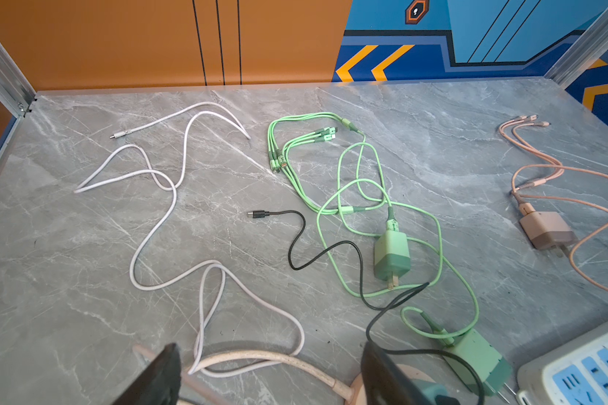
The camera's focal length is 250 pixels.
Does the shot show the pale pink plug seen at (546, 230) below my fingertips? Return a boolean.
False

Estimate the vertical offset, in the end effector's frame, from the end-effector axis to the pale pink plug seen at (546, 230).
8.0 cm down

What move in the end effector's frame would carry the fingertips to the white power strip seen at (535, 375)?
26.2 cm to the right, 15.8 cm down and 9.0 cm forward

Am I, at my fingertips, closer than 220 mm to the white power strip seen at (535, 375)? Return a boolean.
False

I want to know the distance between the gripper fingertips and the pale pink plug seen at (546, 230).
44.1 cm

